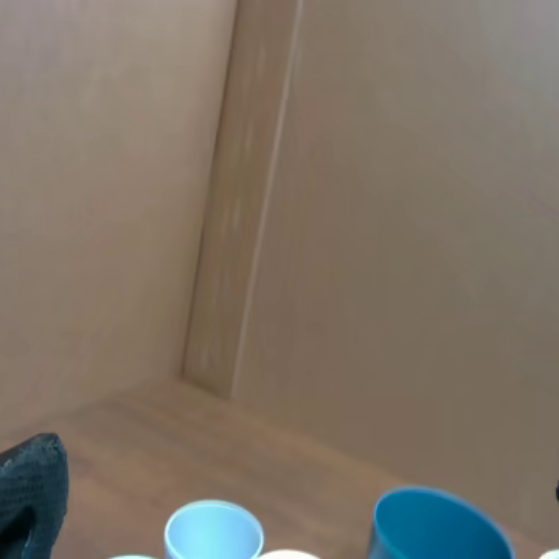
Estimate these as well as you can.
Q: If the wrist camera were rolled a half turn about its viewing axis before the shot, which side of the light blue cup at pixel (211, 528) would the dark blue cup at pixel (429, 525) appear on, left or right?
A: left
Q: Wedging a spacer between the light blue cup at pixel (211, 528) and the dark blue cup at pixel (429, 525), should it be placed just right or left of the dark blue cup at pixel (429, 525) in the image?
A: left
